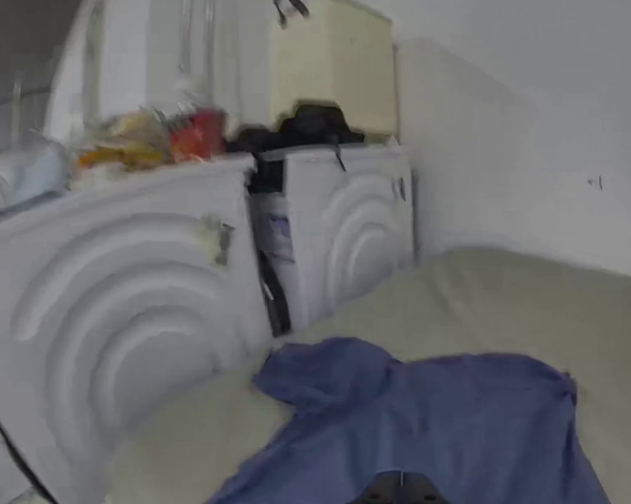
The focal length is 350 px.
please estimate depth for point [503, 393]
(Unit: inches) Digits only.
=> 13.7
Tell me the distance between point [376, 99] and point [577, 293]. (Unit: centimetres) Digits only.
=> 83.9
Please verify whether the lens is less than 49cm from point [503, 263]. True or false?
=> False.
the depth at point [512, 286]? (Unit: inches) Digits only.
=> 27.3
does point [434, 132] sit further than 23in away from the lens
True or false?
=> True.
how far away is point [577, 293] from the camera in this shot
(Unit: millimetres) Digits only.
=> 619
